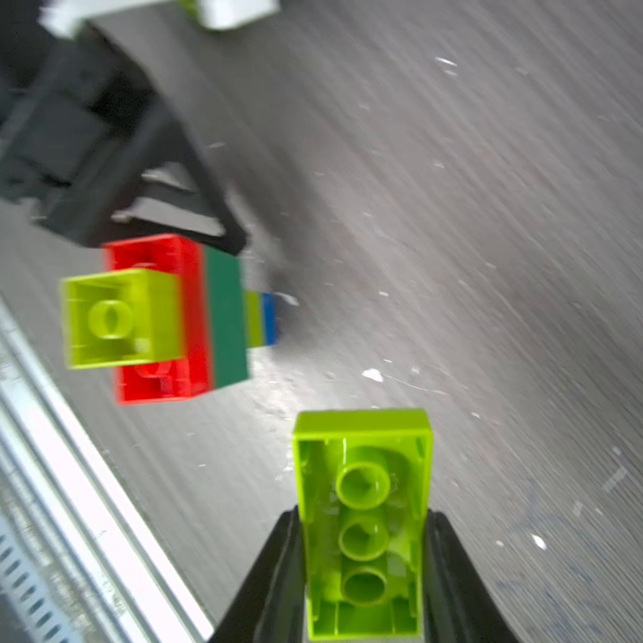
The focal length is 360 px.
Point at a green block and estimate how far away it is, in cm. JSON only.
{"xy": [362, 454], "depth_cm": 8.1}
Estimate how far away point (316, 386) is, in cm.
24.1
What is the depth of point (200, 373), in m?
0.154
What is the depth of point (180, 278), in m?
0.148
